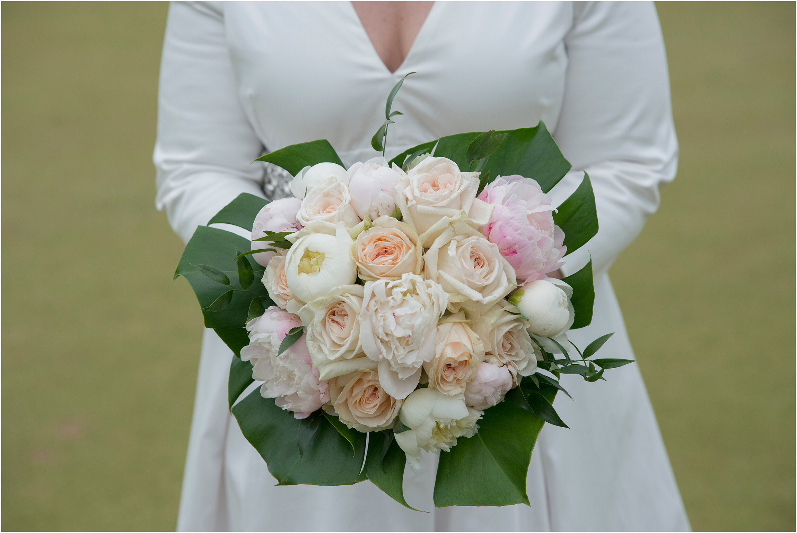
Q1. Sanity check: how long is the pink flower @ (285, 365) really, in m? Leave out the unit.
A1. 0.10

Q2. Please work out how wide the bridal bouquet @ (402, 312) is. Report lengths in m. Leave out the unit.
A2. 0.38

